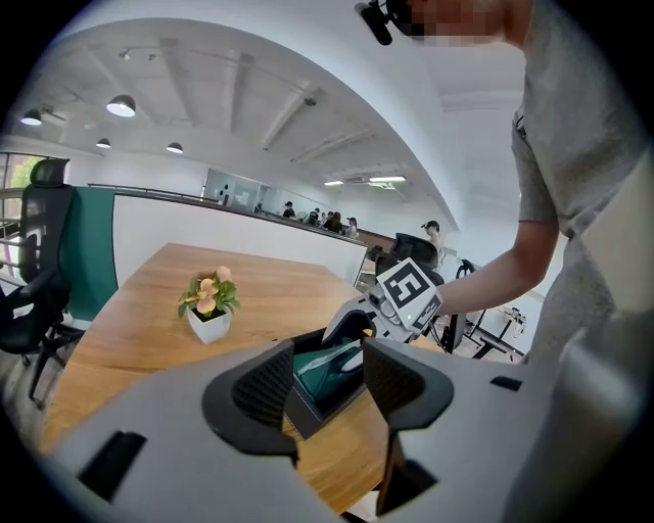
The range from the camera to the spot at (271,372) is 82 millimeters.
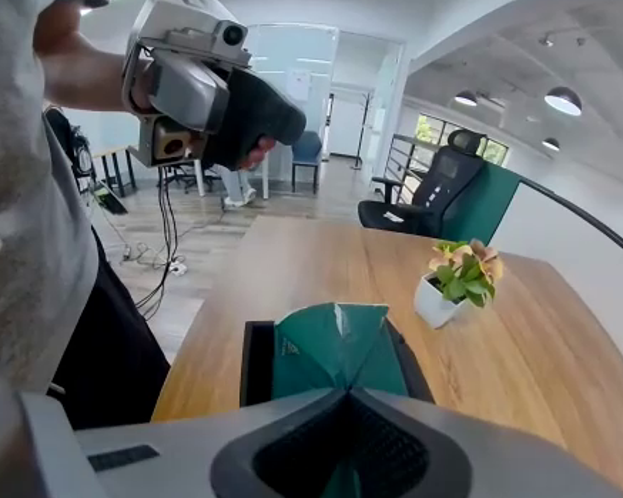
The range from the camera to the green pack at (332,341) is 119 millimeters.
